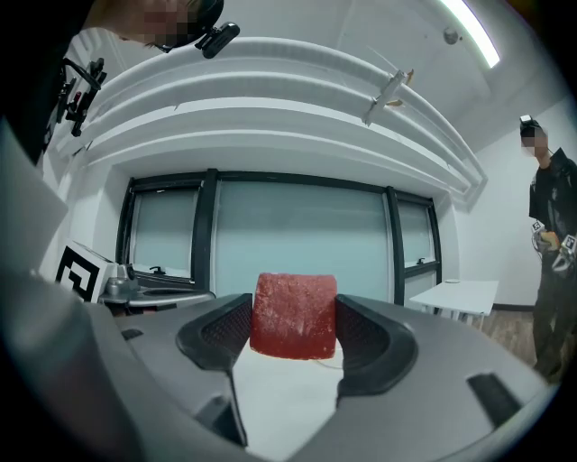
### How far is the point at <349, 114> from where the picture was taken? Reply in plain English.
Roughly 0.66 m from the viewpoint.

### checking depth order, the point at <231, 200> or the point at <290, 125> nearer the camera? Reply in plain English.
I'd say the point at <290, 125>.

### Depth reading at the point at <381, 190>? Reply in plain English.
It's roughly 1.20 m from the lens.

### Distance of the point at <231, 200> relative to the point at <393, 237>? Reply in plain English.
About 1.47 m apart.

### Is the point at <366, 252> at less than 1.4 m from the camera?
yes

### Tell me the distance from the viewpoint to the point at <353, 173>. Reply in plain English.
That's 1.02 m.

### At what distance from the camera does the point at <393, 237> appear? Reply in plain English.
Roughly 1.12 m.

